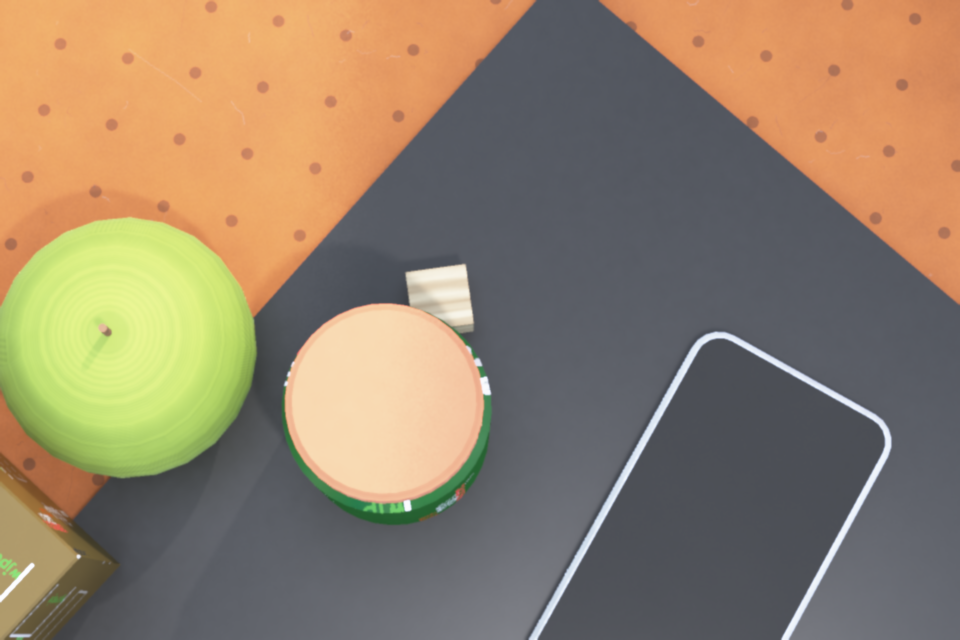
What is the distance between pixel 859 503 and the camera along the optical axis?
0.741 m

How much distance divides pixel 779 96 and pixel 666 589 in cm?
16.6

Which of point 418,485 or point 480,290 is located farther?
point 480,290

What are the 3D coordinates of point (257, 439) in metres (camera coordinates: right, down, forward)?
(-0.071, 0.038, 0.750)

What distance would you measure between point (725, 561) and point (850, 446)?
5.4 cm

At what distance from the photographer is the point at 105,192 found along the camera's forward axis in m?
0.763

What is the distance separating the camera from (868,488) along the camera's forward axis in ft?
2.434

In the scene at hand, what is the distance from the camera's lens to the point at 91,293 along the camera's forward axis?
2.244ft

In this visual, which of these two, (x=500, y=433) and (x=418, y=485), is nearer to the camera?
(x=418, y=485)

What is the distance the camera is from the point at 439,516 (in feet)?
2.451

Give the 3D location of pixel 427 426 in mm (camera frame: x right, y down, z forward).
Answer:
(-15, 30, 651)

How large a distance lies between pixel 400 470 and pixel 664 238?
0.153 meters

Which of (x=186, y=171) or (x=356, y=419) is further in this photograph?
(x=186, y=171)

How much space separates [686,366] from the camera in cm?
74.6

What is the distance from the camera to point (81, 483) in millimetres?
751

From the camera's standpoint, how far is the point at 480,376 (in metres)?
0.672

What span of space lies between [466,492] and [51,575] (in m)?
0.144

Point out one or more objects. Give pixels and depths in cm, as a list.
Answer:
- cube [442, 295]: 73.7 cm
